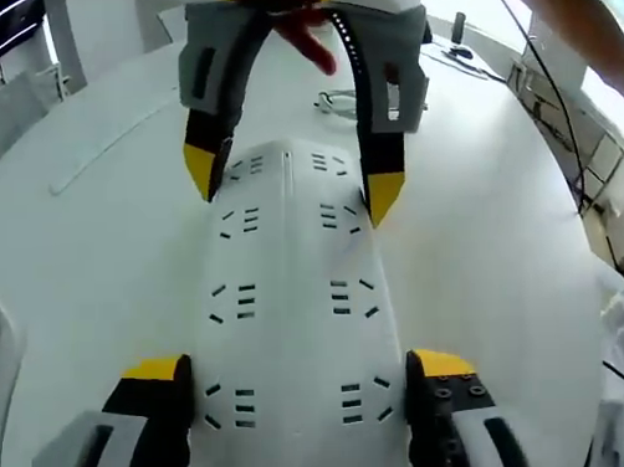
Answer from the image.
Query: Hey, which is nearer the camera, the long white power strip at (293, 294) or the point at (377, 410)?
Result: the point at (377, 410)
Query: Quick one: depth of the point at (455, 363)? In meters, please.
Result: 0.086m
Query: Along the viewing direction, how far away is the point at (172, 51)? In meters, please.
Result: 0.574m
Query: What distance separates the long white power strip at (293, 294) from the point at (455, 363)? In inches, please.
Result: 3.0in
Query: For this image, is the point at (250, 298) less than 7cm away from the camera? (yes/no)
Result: no
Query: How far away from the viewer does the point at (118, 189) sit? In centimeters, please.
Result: 19.0cm
